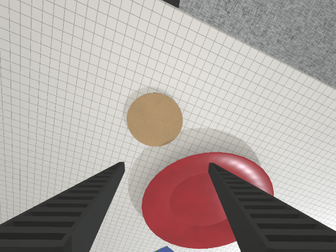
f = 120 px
**How far into the scene is the plate seen at <195, 200>, counting from the camera (cm)? Answer in JSON.**
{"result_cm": 24.1}

**How far into the scene is the coaster seen at <154, 119>, counting from the camera (cm)? Answer in JSON.**
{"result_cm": 18.6}

**Estimate how far the coaster seen at <154, 119> lies from the spot at <234, 57> in the physical scene. I need it in cm. Answer in JSON.**
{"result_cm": 13.8}

**What is the depth value of the spot at <234, 57> (cm)? Answer in JSON.**
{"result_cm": 16.3}

